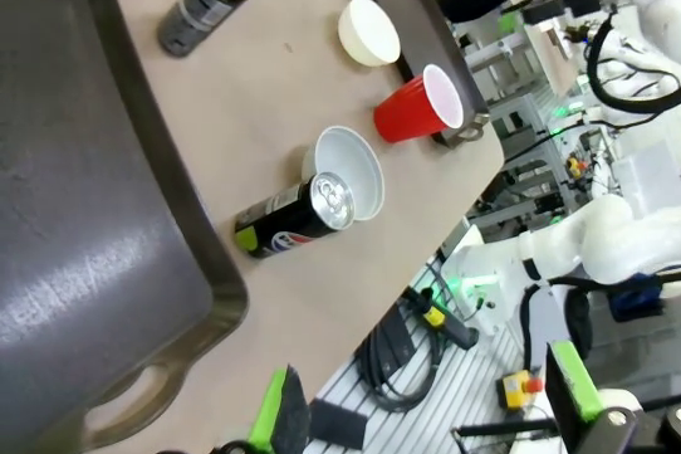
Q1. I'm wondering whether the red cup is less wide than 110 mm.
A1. yes

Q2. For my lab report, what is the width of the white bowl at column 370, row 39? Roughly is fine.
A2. roughly 109 mm

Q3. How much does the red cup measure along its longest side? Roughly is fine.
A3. roughly 130 mm

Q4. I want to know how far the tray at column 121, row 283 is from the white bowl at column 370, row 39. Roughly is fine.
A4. roughly 482 mm

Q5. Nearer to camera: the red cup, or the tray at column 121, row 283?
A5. the tray

